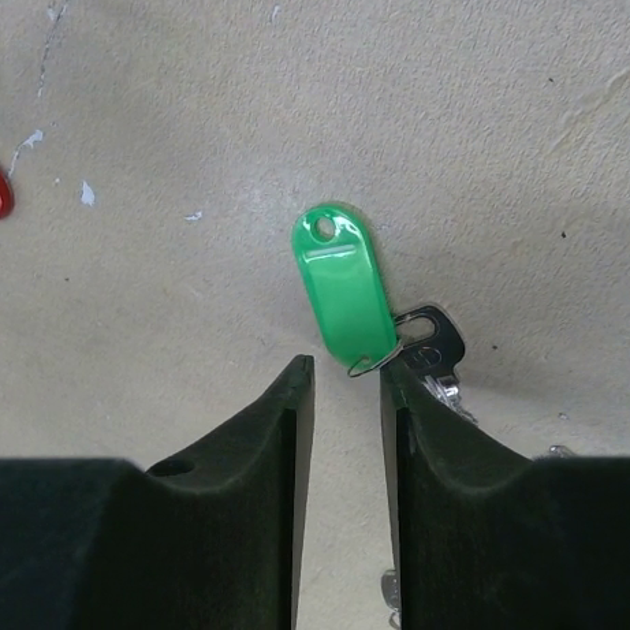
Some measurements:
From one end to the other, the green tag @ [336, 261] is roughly 4.7 cm.
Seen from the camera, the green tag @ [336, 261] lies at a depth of 14.1 cm.
